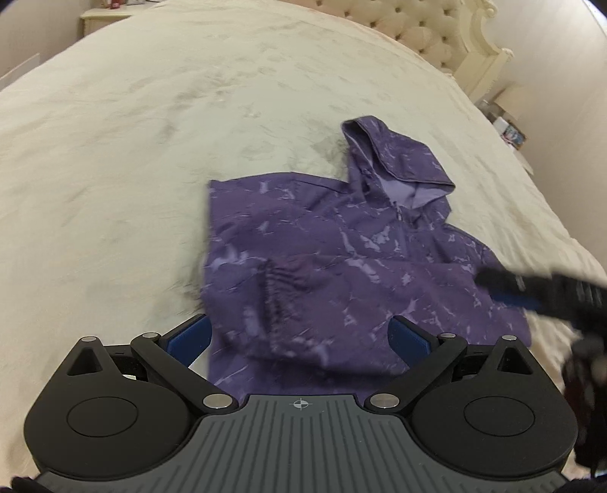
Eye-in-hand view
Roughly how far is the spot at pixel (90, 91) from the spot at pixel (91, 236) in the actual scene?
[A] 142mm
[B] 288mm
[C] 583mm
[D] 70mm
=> [B] 288mm
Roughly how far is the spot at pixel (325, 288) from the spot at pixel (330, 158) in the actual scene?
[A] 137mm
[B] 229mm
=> [B] 229mm
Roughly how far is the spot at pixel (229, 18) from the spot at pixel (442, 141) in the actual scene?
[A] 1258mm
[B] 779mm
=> [B] 779mm
